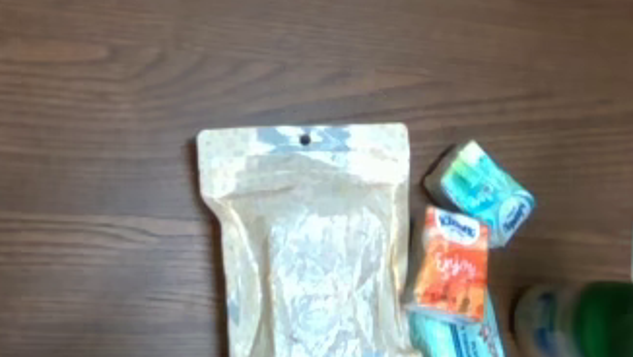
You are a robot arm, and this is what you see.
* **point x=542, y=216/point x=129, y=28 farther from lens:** point x=542, y=216
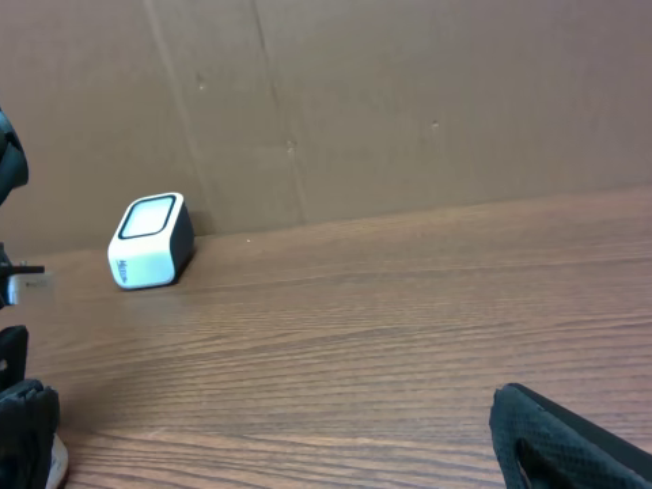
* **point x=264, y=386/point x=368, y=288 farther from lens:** point x=368, y=288
